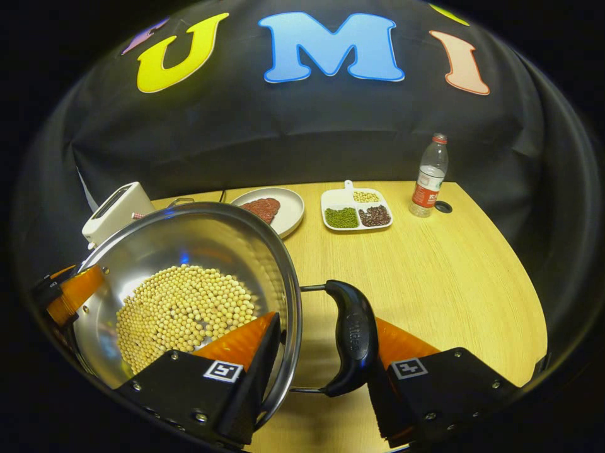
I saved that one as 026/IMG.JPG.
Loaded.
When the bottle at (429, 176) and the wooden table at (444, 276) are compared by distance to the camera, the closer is the wooden table.
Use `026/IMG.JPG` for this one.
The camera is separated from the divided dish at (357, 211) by 424 millimeters.
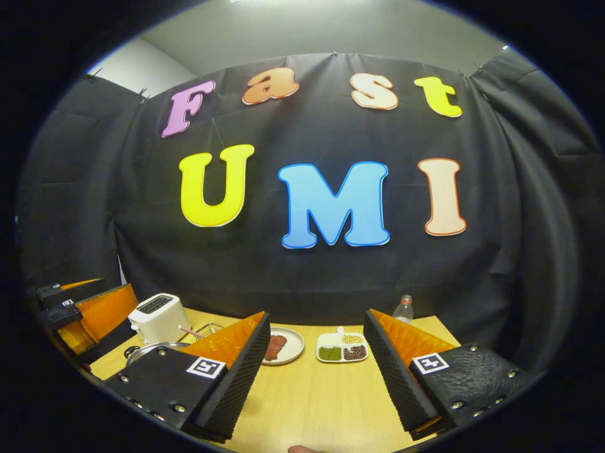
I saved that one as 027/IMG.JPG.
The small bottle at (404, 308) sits 441 millimeters from the camera.
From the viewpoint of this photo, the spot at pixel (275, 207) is 629 millimeters away.
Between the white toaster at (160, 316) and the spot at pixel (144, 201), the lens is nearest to the white toaster at (160, 316).
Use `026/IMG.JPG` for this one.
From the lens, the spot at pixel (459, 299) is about 235 millimeters away.
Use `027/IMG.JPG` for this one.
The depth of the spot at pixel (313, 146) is 595 millimeters.
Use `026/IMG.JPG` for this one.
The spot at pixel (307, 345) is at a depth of 233 millimeters.
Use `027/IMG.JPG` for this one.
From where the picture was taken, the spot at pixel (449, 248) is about 550 millimeters away.
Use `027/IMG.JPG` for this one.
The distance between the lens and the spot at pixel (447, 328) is 566 millimeters.
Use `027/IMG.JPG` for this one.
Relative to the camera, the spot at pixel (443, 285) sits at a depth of 564 millimeters.
